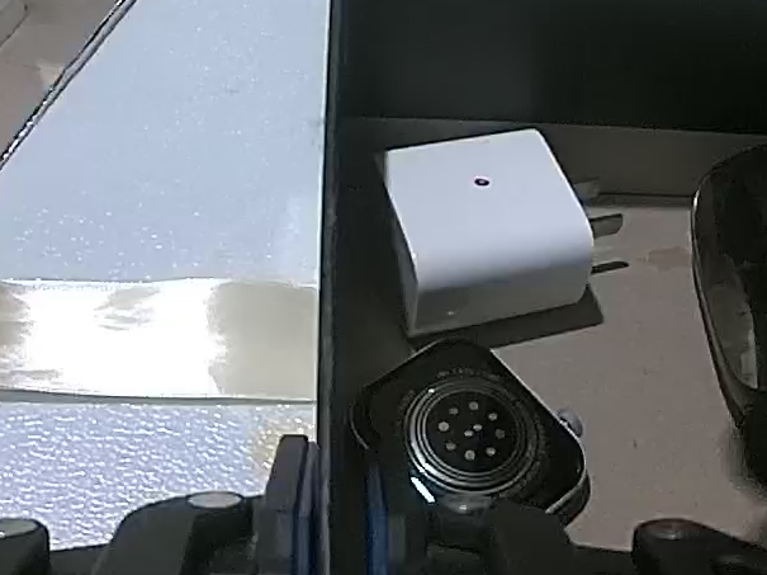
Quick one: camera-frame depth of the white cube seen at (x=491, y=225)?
0.20 meters.
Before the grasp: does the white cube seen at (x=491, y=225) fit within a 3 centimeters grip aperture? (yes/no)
No.
